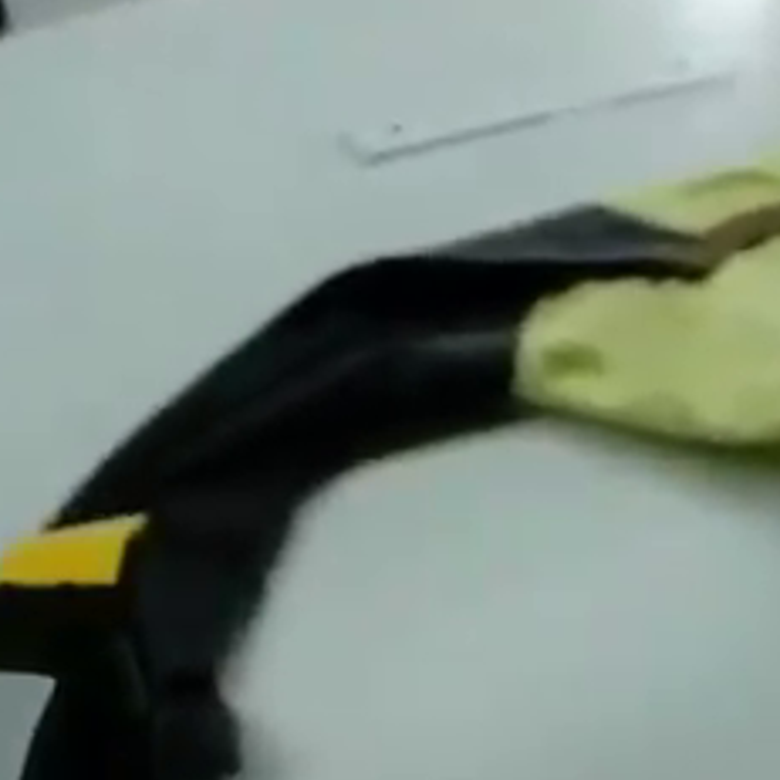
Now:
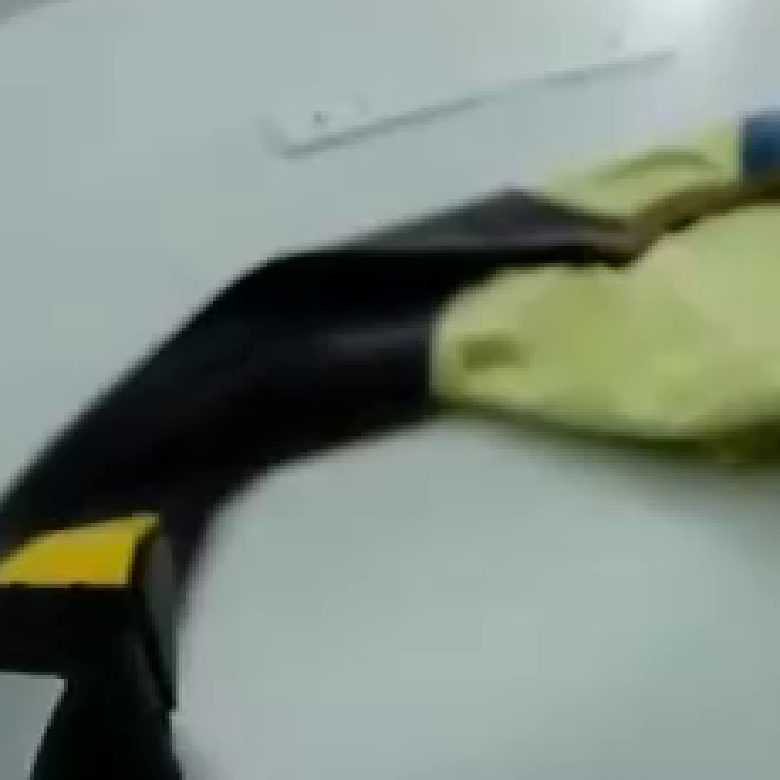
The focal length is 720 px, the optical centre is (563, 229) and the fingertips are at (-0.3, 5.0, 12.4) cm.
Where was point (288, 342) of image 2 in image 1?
[374, 345]
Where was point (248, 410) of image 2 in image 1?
[333, 409]
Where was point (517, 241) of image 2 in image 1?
[595, 254]
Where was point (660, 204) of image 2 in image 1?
[732, 222]
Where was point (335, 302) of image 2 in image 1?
[422, 307]
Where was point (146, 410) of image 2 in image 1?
[229, 407]
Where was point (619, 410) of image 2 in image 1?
[694, 417]
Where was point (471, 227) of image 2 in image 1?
[553, 239]
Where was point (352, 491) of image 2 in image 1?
[431, 489]
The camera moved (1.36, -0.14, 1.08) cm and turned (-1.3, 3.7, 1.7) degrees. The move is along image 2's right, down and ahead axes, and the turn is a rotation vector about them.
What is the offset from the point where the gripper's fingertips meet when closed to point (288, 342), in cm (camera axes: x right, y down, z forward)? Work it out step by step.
Match in image 1: (374, 345)
Lens distortion: too large to triangulate
Estimated depth ≈ 24.7 cm
Right of the camera ≈ -10.0 cm
Down from the camera ≈ 4.1 cm
Offset = (right, down, depth) - fingertips = (-10.0, 4.1, 24.7) - (-0.3, 5.0, 12.4) = (-9.7, -0.9, 12.3) cm
Between the fingers? no
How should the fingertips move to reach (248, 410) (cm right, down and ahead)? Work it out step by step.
Match in image 1: (333, 409)
Lens distortion: too large to triangulate
Estimated depth ≈ 22.5 cm
Right of the camera ≈ -10.8 cm
Down from the camera ≈ 6.2 cm
Offset = (right, down, depth) - fingertips = (-10.8, 6.2, 22.5) - (-0.3, 5.0, 12.4) = (-10.5, 1.2, 10.1) cm
Between the fingers? no
